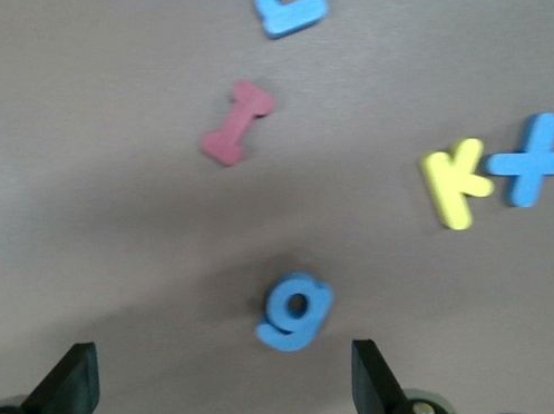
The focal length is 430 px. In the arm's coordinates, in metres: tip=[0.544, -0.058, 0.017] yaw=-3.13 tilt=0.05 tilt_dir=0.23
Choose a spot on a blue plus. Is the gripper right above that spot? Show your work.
Blue plus: at (535, 161)
Going straight down, the gripper lands at: (231, 321)
Error right in the picture: about 0.121 m
Error up in the picture: about 0.070 m
Picture right, in the arm's axes = (cos(yaw), sin(yaw)) = (cos(-3.13), sin(-3.13)) = (-1.000, -0.012)
Picture up, in the arm's axes = (-sin(yaw), cos(yaw)) = (0.012, -1.000)
Move = error right * picture right + error up * picture up = 0.121 * (-1.000, -0.012) + 0.070 * (0.012, -1.000) = (-0.120, -0.071) m
Goal = tip + move = (0.544, -0.058) + (-0.120, -0.071) = (0.424, -0.129) m
Distance to move = sqrt((-0.120)^2 + (-0.071)^2) = 0.139 m
Lined up (within 0.02 m)? 0.139 >= 0.02, so no
